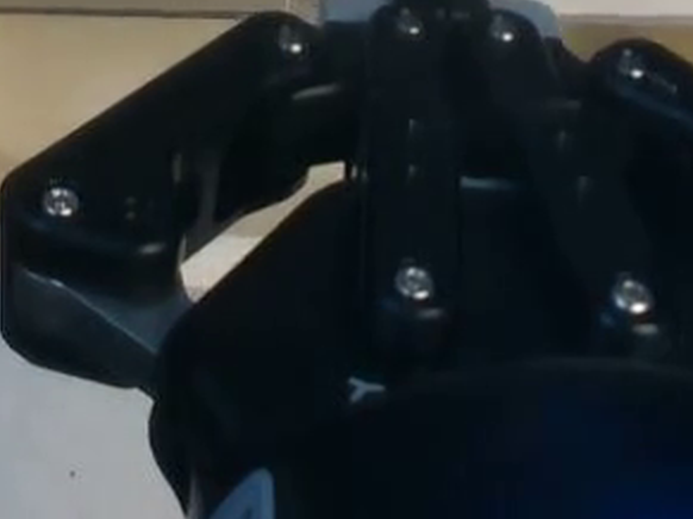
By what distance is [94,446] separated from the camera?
2.212ft

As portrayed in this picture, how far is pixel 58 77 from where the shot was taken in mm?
634

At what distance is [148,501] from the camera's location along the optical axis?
0.682 metres

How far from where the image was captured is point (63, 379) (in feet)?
2.186

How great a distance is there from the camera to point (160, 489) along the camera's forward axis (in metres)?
0.681

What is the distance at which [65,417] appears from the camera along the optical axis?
0.670 metres
